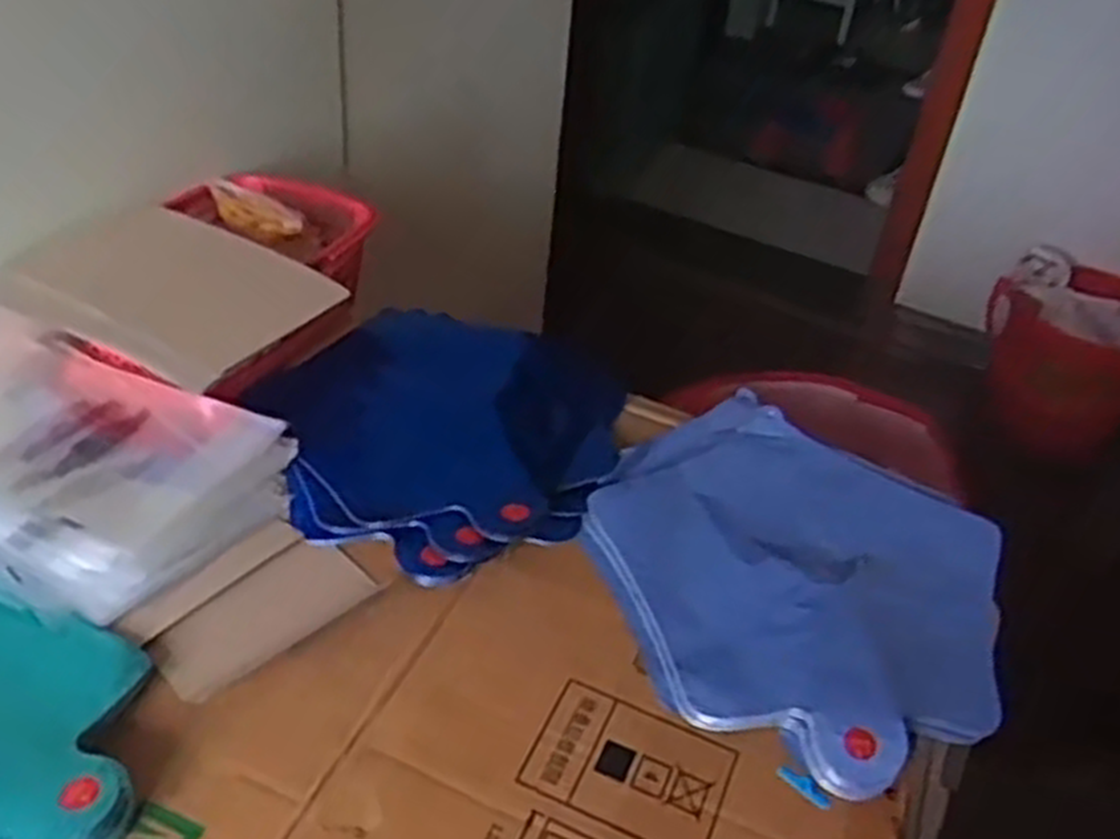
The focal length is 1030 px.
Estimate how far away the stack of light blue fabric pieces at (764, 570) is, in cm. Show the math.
Endpoints: (588, 497), (1000, 722)
Physical span ≈ 27.3 cm
Span in the image = √((1000 - 588)² + (722 - 497)²) = 469 px
Distance from the camera = focal length · physical span / span in the image = 1030 · 27.3 / 469 = 60.0 cm
